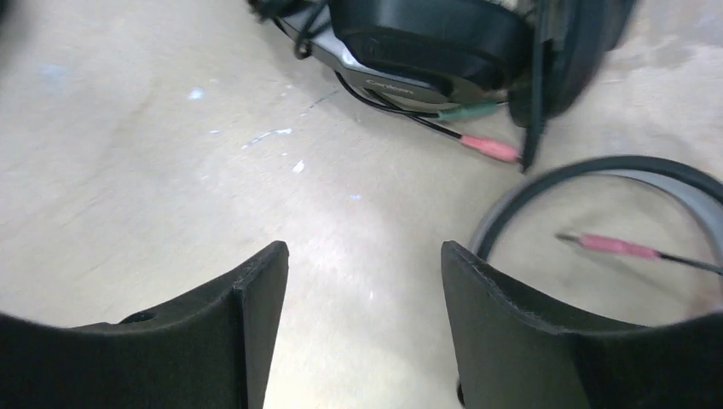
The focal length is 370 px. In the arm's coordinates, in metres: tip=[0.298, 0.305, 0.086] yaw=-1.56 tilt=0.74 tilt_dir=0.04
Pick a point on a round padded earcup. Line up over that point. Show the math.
Round padded earcup: pixel (573, 63)
Where the gripper would land: (369, 216)
Offset right in the picture ≈ 0.078 m
Offset up in the picture ≈ 0.071 m
Picture right, in the arm's axes = (cos(yaw), sin(yaw)) = (cos(-1.56), sin(-1.56)) = (0.011, -1.000)
Picture up, in the arm's axes = (-sin(yaw), cos(yaw)) = (1.000, 0.011)
Move = offset right × picture right + offset up × picture up = 0.078 × (0.011, -1.000) + 0.071 × (1.000, 0.011) = (0.072, -0.077) m
Goal = tip + move = (0.298, 0.305) + (0.072, -0.077) = (0.370, 0.228) m
Distance to move = √(0.072² + (-0.077)²) = 0.105 m
Lined up to begin with (within 0.02 m)? 0.105 ≥ 0.02, so no
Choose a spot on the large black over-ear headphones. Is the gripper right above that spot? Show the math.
Large black over-ear headphones: pixel (432, 51)
Where the gripper would land: (369, 216)
Offset right in the picture ≈ 0.026 m
Offset up in the picture ≈ 0.077 m
Picture right, in the arm's axes = (cos(yaw), sin(yaw)) = (cos(-1.56), sin(-1.56)) = (0.011, -1.000)
Picture up, in the arm's axes = (-sin(yaw), cos(yaw)) = (1.000, 0.011)
Move = offset right × picture right + offset up × picture up = 0.026 × (0.011, -1.000) + 0.077 × (1.000, 0.011) = (0.077, -0.025) m
Goal = tip + move = (0.298, 0.305) + (0.077, -0.025) = (0.375, 0.280) m
Distance to move = √(0.077² + (-0.025)²) = 0.081 m
Lined up (within 0.02 m)? 0.081 ≥ 0.02, so no
